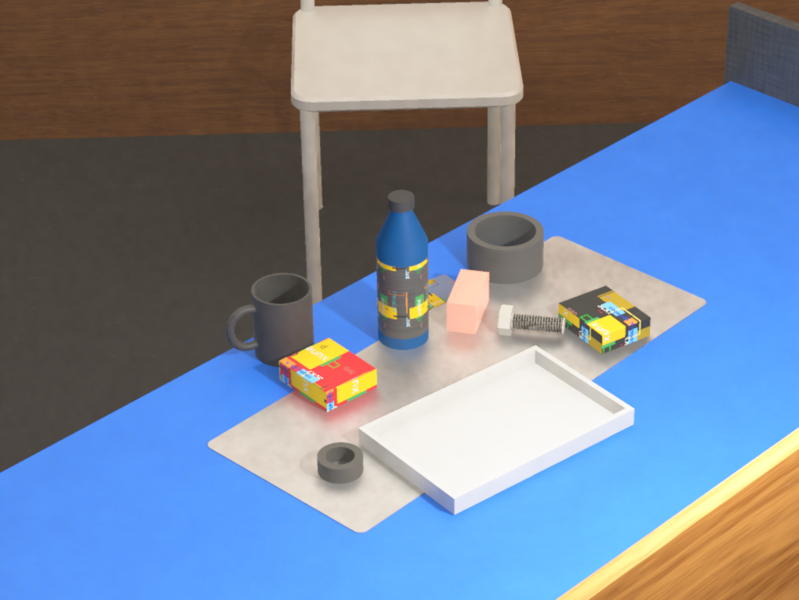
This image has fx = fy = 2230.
| the tray seen at <495, 428> distance from viewpoint | 2.46 m |
| farther target (the block seen at <467, 301>, pixel <523, 576>) | The block seen at <467, 301> |
| the bottle seen at <402, 276> camera distance | 2.55 m |
| measured distance pixel <335, 444> to pixel <523, 576> | 0.28 m |
| shallower of pixel <243, 95> and pixel <473, 477> | Pixel <473, 477> |
| the box seen at <605, 319> distance from viewpoint | 2.60 m |
